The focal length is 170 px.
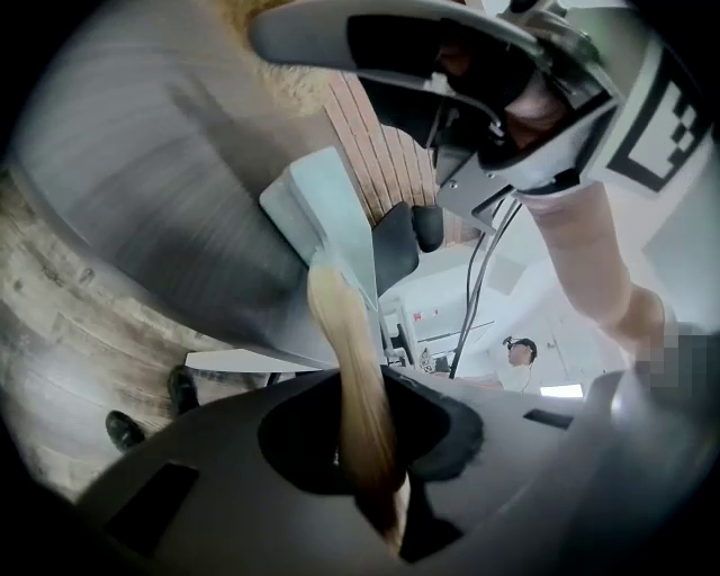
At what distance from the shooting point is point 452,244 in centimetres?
112.2

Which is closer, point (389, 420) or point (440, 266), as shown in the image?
point (389, 420)

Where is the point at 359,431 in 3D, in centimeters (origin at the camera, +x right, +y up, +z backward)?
(-0.1, -7.4, -7.0)

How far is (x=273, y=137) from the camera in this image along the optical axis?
0.131 m

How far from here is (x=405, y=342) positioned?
3.020 feet

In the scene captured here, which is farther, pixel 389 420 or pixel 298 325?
pixel 298 325

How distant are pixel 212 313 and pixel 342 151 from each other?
756 millimetres

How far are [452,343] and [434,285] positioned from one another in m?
1.460

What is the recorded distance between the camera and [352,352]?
0.290ft

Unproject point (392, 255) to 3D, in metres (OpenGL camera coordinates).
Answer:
(0.166, 0.158, -0.904)

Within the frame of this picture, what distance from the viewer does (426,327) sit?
161.1cm

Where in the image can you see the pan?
(327,214)

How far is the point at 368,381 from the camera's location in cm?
8.2

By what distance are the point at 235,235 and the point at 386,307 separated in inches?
49.50

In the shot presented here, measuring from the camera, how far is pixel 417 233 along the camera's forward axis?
95.0 centimetres

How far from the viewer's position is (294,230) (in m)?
0.119

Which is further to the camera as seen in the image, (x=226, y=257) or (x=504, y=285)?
(x=504, y=285)

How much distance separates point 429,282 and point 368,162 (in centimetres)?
81.2
